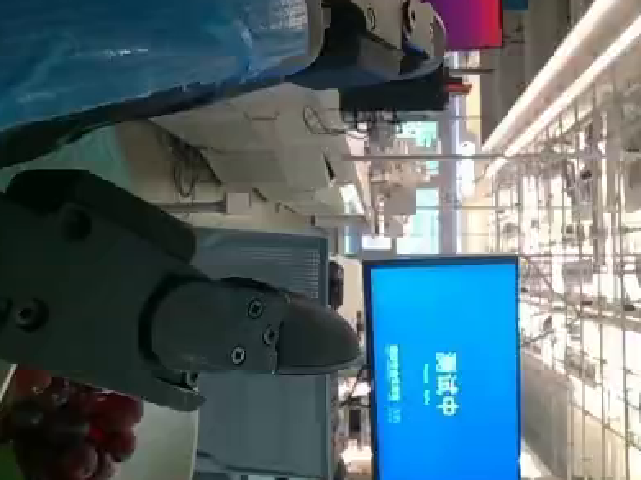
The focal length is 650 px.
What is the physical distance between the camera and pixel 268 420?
46.88 inches

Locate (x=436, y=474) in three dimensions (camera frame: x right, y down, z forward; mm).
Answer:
(250, 503, 1393)

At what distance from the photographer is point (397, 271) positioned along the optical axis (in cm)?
142.5

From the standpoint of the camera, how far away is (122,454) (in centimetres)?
32.9

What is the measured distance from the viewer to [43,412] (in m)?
0.302

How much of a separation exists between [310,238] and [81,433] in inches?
32.79

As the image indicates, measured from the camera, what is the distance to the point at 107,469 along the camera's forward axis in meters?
0.321

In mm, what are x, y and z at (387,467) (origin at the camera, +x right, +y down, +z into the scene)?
(145, 489, 1395)

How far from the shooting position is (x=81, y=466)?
300mm

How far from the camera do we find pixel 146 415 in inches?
17.38

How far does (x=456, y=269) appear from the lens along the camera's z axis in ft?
4.629

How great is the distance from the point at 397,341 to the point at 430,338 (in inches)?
2.83

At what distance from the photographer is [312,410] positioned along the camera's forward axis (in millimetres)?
1158

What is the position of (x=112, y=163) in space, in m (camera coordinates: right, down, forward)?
(-0.146, -0.054, 0.450)
